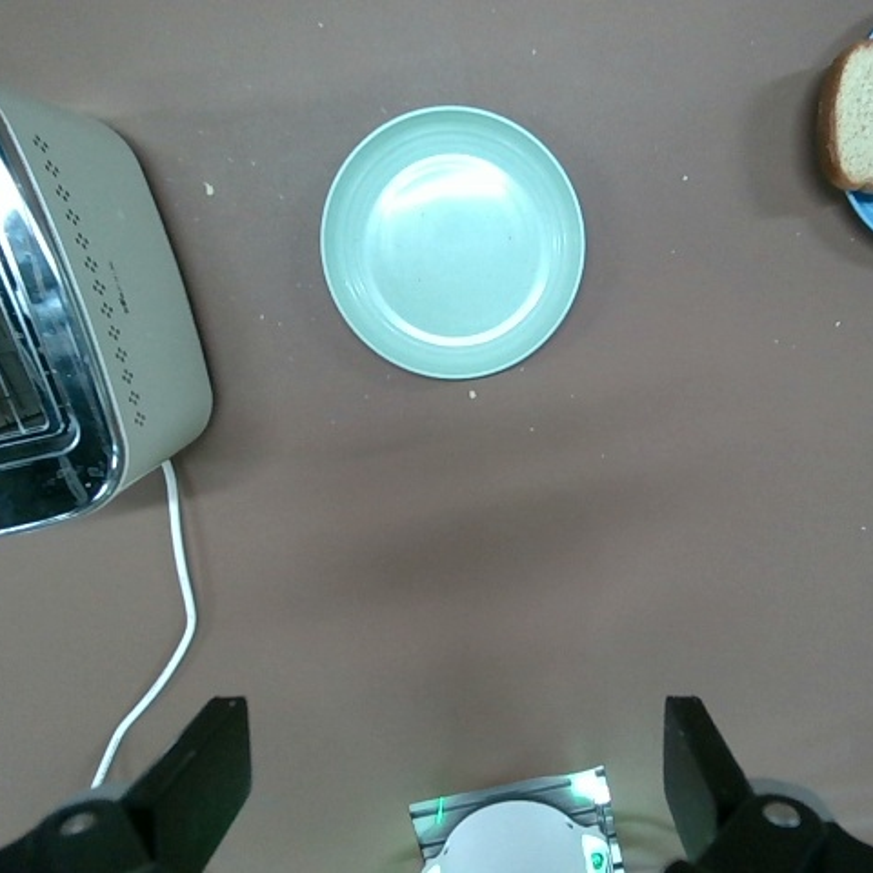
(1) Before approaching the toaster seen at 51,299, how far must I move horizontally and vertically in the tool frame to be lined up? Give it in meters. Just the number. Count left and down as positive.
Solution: 0.231, -0.121
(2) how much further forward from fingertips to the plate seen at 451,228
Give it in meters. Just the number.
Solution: 0.397
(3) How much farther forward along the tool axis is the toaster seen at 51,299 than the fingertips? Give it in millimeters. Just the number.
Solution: 218
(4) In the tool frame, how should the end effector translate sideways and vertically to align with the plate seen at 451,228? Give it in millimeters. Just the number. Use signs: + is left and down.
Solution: 31, -195
